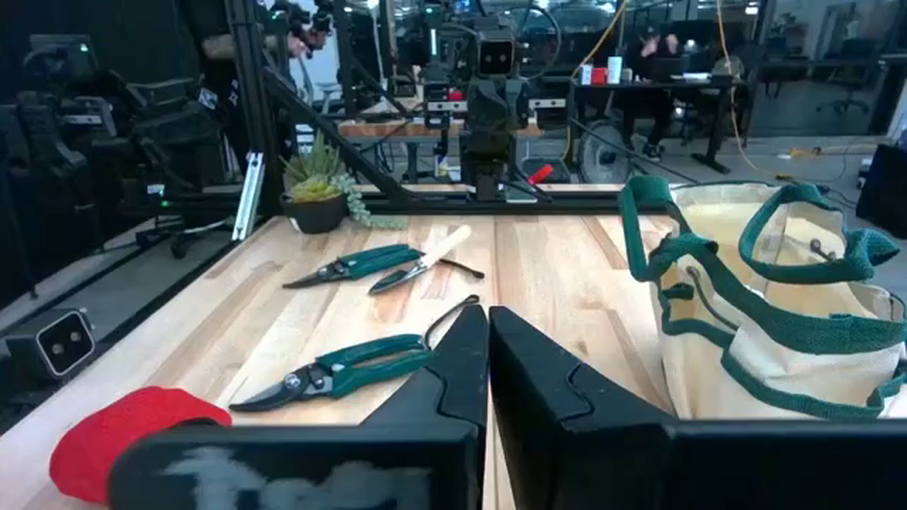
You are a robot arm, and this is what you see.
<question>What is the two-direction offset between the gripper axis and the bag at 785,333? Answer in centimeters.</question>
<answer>Shift 15.3 centimeters right and 6.1 centimeters down.</answer>
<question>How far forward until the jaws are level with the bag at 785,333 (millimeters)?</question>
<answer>101 millimeters.</answer>
